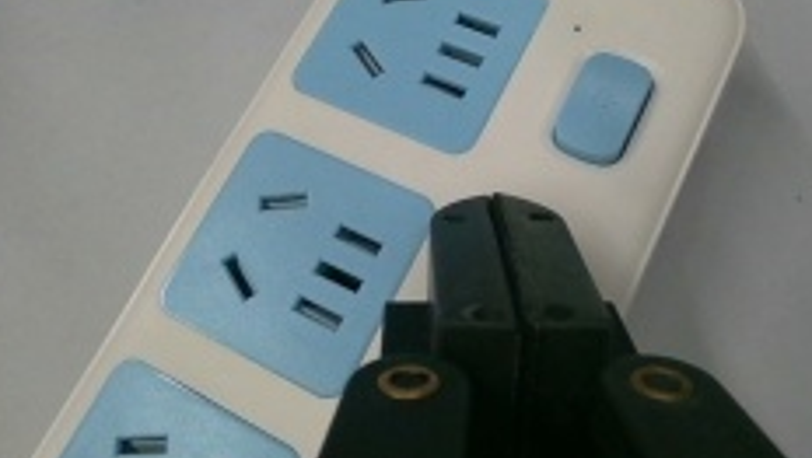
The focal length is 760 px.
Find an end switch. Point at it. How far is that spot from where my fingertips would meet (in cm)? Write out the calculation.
Where the fingertips would meet: pixel (472, 247), depth: about 11.2 cm
End switch: pixel (603, 106), depth: about 11.8 cm
Forward = object depth - fingertip depth = 11.8 - 11.2 = 0.6 cm
Right of the fingertips: about 2.1 cm
Down from the fingertips: about -2.1 cm
Total distance = sqrt(forward^2 + right^2 + down^2) = sqrt(0.6^2 + 2.1^2 + (-2.1)^2) = 3.0 cm
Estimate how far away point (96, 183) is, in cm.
16.3
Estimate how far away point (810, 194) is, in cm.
14.0
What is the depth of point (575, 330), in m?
0.071
